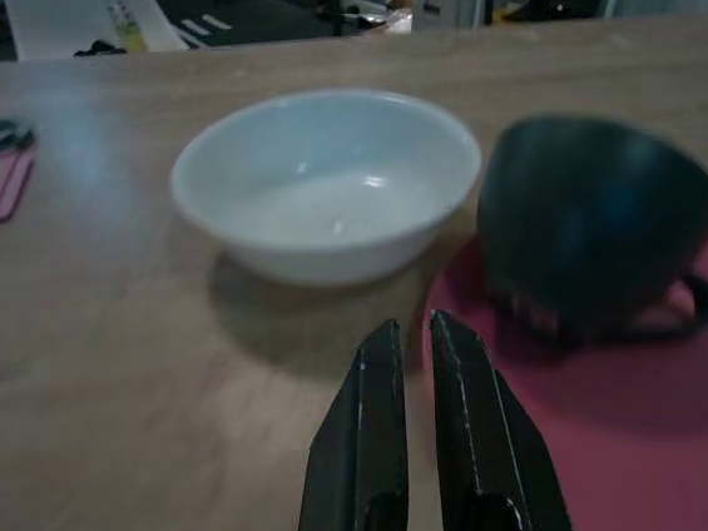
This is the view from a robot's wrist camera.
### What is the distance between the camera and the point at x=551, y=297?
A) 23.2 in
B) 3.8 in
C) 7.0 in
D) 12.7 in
C

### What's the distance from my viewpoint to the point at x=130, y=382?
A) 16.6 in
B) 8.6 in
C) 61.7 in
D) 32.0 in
B

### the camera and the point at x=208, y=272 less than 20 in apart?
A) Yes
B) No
A

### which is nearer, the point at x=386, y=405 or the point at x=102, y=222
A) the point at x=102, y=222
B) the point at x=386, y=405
B

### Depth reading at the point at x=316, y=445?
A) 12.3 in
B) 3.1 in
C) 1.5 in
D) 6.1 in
B

